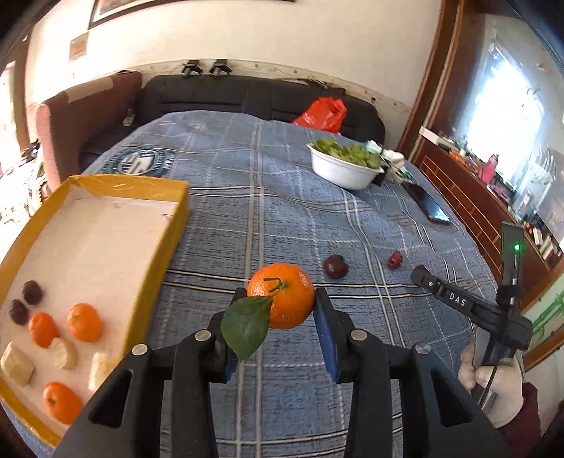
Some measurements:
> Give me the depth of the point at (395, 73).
Depth: 122.0 cm.
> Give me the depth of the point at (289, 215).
Depth: 29.1 cm.
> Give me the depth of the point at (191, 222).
Depth: 25.6 cm.
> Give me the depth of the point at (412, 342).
Depth: 18.9 cm.
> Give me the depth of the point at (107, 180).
Depth: 22.9 cm.
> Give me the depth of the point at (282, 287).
Depth: 10.5 cm.
